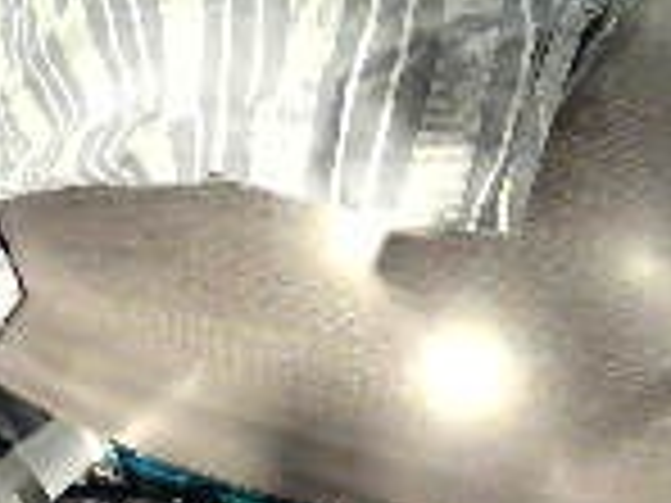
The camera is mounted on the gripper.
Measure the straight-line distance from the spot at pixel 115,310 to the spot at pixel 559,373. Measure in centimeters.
About 26.2 cm

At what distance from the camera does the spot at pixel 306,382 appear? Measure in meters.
About 0.175 m

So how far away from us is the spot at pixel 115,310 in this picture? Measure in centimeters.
About 19.9 cm

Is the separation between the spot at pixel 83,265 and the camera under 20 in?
Yes

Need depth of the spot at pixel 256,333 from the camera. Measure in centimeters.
About 17.6 cm

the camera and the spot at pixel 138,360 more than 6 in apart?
Yes

